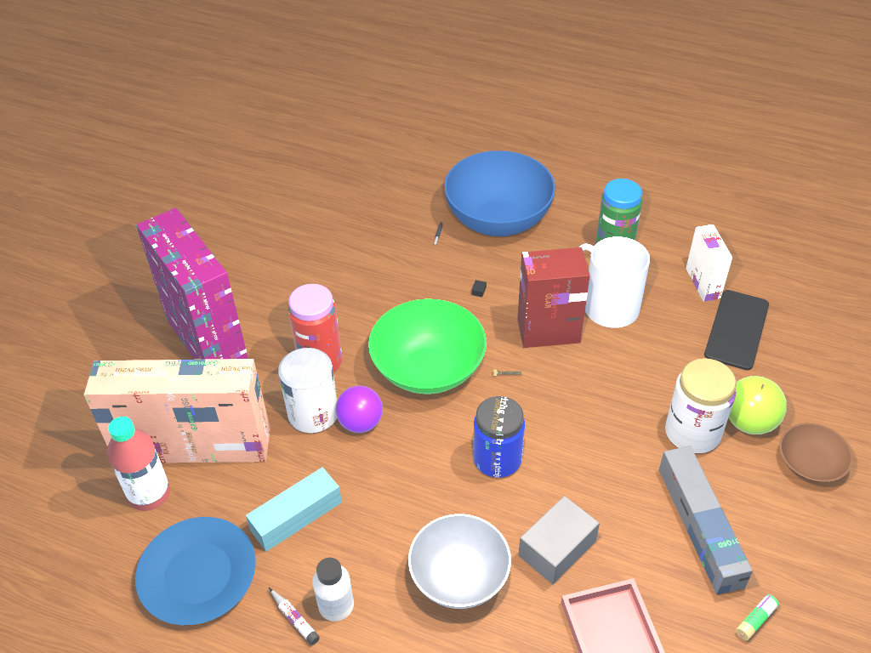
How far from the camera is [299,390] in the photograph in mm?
1365

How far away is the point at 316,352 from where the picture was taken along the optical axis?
1.400m

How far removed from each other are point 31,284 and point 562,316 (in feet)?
2.857

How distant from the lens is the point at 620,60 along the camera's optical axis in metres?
2.045

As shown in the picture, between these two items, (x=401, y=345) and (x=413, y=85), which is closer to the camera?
(x=401, y=345)

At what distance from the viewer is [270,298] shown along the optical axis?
63.86 inches

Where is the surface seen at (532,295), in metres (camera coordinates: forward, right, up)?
(1.454, 0.141, 0.045)

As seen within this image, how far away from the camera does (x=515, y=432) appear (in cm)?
131.7

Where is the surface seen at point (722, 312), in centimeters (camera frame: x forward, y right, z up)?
(157.2, 44.9, 2.2)

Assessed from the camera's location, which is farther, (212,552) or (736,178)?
(736,178)

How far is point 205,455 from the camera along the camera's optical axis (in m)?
1.399

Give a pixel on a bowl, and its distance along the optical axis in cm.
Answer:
(816, 452), 140.0 cm

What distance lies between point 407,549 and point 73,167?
3.321ft

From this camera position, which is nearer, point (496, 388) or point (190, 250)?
point (190, 250)

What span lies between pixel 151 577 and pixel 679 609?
669 millimetres

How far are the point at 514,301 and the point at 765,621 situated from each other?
61.4 centimetres

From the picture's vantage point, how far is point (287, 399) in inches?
55.05

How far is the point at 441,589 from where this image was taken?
1272mm
